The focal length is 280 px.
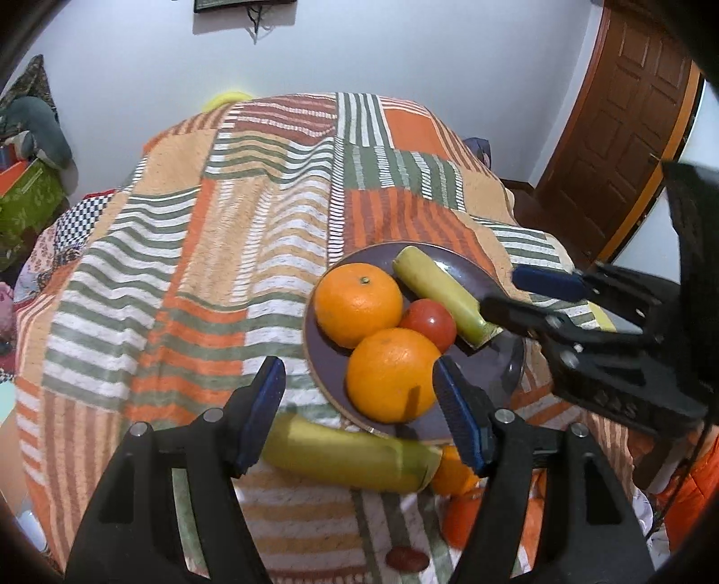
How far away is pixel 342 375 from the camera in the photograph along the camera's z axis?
0.196 meters

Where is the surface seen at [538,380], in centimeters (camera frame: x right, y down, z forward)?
(17.1, 8.8, 21.7)

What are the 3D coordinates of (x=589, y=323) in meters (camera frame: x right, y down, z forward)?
(0.301, 0.045, 0.271)

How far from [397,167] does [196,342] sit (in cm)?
35.3

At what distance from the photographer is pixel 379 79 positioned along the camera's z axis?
0.996 meters

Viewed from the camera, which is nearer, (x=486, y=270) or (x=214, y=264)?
(x=214, y=264)

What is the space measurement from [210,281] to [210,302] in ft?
0.071

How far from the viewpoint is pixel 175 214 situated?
0.281m

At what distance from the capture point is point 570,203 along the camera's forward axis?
1506mm

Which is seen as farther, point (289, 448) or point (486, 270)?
point (486, 270)

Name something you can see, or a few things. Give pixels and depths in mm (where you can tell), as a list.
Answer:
- small dark red fruit (407, 559)
- dark purple plate (463, 265): 270 mm
- striped cloth (225, 270): 247 mm
- wooden door (629, 112)
- red tomato (429, 321): 194 mm

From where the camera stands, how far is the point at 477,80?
107.0cm

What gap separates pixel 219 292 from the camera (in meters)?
0.231

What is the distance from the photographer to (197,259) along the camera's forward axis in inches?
9.15

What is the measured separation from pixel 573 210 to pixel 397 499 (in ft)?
7.006

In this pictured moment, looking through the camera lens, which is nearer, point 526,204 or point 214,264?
point 214,264

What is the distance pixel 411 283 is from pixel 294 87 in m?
1.147

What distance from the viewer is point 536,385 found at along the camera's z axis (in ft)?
0.693
